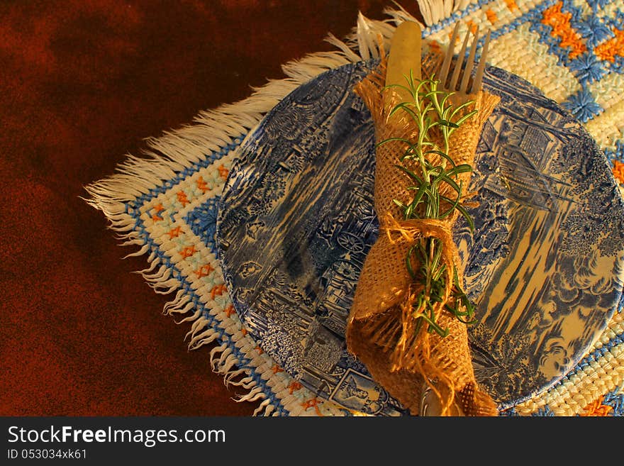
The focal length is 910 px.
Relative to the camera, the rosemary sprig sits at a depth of 0.45 m.
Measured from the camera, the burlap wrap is 0.45 m away.
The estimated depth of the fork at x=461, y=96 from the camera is 0.49 m.
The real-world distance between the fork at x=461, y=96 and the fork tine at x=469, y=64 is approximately 0.02 m.
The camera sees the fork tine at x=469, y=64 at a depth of 0.49 m.
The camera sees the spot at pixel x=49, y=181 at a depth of 0.56 m.
